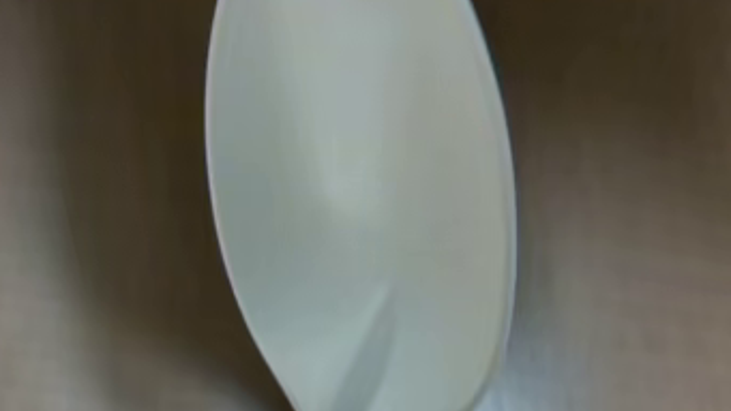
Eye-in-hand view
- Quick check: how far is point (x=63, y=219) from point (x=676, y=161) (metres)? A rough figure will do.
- The distance is about 0.08 metres.
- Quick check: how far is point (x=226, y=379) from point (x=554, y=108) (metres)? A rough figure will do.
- The distance is about 0.06 metres.
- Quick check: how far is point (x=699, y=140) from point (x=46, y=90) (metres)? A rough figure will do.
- The distance is about 0.08 metres.
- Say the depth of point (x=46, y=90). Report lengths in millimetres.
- 79 millimetres from the camera.
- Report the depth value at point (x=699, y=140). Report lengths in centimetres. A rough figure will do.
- Estimated at 9 centimetres.
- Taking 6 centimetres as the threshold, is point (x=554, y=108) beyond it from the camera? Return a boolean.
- True
